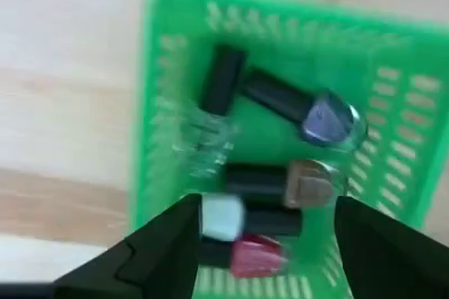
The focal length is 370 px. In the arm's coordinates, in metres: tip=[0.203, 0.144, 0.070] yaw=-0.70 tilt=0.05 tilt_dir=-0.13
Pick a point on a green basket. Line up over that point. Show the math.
Green basket: at (439, 90)
Going straight down, the gripper lands at: (251, 134)
Offset right in the picture ≈ 0.066 m
Offset up in the picture ≈ 0.029 m
Picture right, in the arm's axes = (cos(yaw), sin(yaw)) = (cos(-0.70), sin(-0.70)) = (0.765, -0.644)
Picture up, in the arm's axes = (-sin(yaw), cos(yaw)) = (0.644, 0.765)
Move = offset right * picture right + offset up * picture up = 0.066 * (0.765, -0.644) + 0.029 * (0.644, 0.765) = (0.069, -0.020) m
Goal = tip + move = (0.203, 0.144) + (0.069, -0.020) = (0.272, 0.124) m
Distance to move = sqrt(0.069^2 + (-0.020)^2) = 0.072 m
Lined up to begin with (within 0.02 m)? 0.072 >= 0.02, so no
